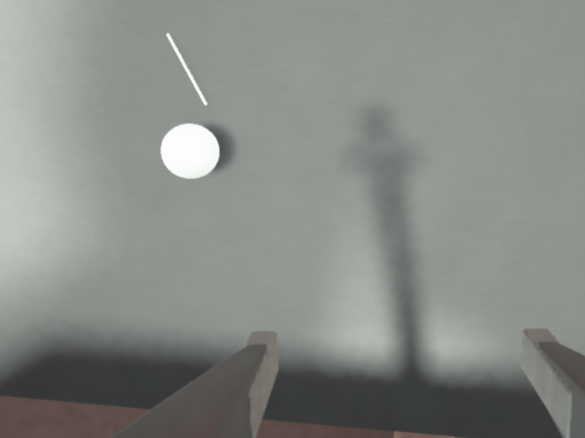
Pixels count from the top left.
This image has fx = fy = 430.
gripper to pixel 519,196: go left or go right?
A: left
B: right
B

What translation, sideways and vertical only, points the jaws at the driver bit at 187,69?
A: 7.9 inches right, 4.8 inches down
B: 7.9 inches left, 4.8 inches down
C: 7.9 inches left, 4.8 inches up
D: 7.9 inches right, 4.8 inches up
C

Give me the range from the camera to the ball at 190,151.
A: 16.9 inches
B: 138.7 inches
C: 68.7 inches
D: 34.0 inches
A

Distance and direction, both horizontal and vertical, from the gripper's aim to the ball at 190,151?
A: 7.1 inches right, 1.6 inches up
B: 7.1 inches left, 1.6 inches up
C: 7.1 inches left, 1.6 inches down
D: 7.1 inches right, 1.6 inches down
B

